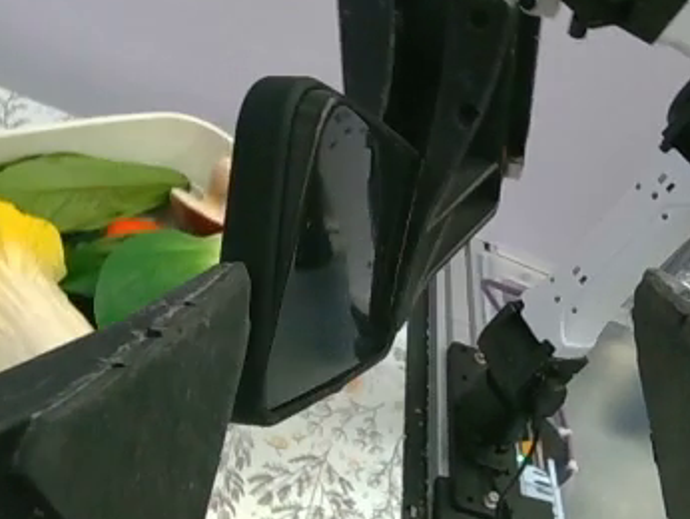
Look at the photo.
1. For this image, determine the depth of pixel (427, 378). (in m) Round it. Just the number.
0.80
2. For this image, determine the depth of pixel (577, 232). (in m) Round it. Just the number.
1.00
3. How far is pixel (106, 278) from me, looking through this camera (m)? Round it. Just the number.
0.60
4. Is pixel (140, 186) nearer the camera than pixel (643, 136), or is it the reverse?
pixel (140, 186)
5. Report the depth value at pixel (166, 10). (in m) Round it. Just the number.
0.86
6. In the actual world, pixel (140, 186) is how far from pixel (577, 232) (m)? Round it. Just the number.
0.56
